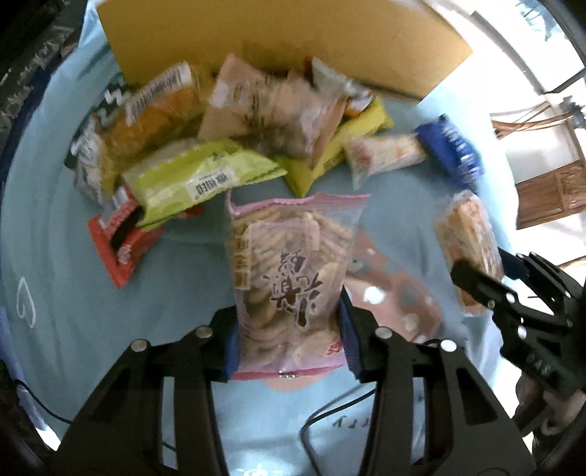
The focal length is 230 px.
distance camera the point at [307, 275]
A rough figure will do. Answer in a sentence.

From where the picture was taken, the point at [307, 275] is about 3 in away.

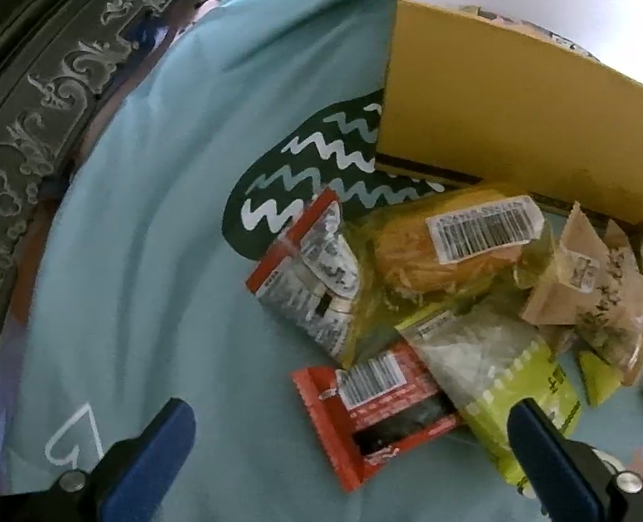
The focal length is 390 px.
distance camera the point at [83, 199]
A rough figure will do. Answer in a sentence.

From where the picture was taken, the point at [83, 199] is about 8 in away.

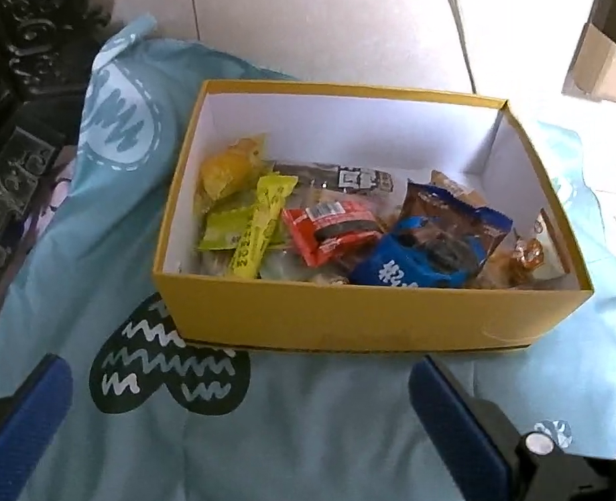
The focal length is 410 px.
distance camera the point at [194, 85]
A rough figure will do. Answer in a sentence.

From where the picture was taken, the point at [194, 85] is about 17 in away.

